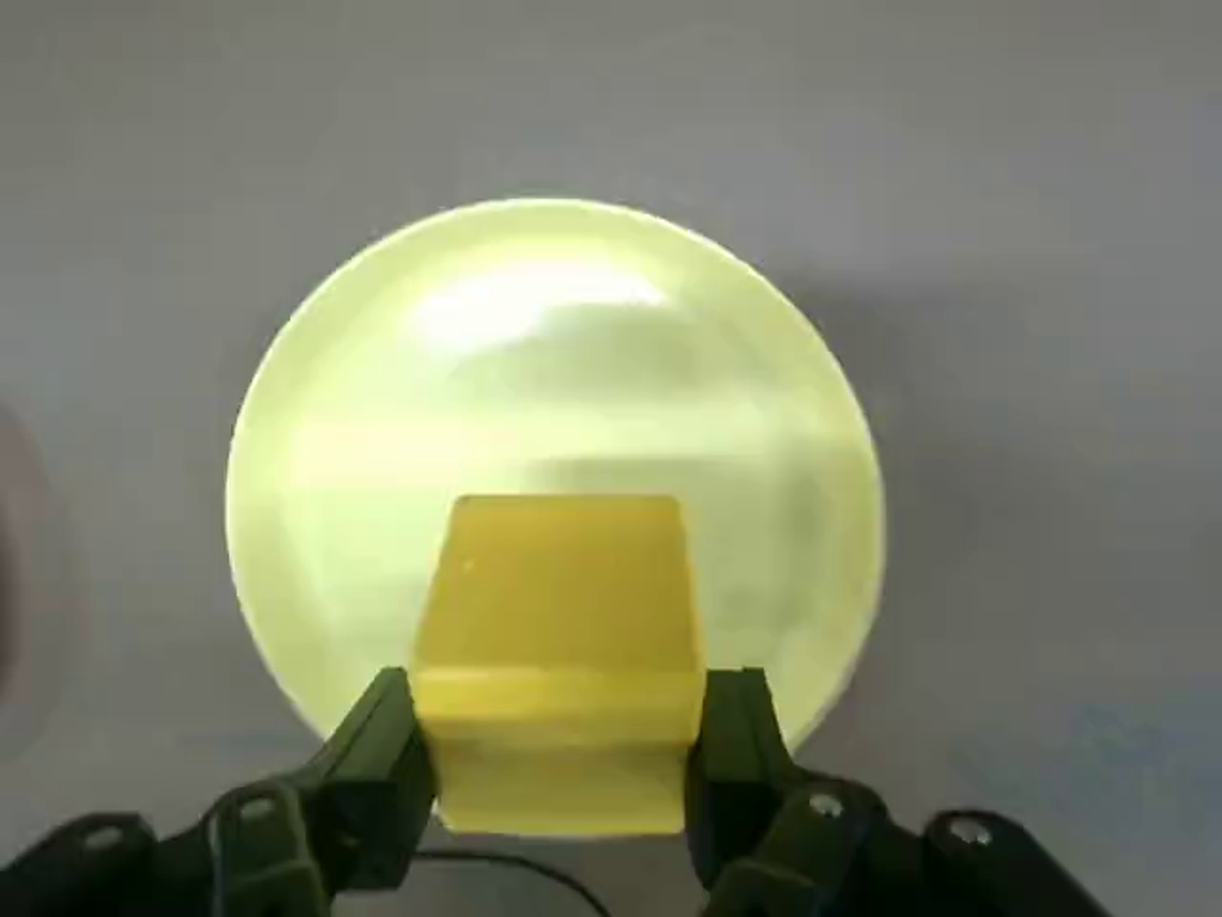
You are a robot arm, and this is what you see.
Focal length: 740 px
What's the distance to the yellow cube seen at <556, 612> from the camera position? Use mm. 127 millimeters
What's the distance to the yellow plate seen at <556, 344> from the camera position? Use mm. 212 millimeters
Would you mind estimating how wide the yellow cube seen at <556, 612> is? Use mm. 46 millimeters
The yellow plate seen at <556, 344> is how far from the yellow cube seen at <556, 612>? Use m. 0.105 meters
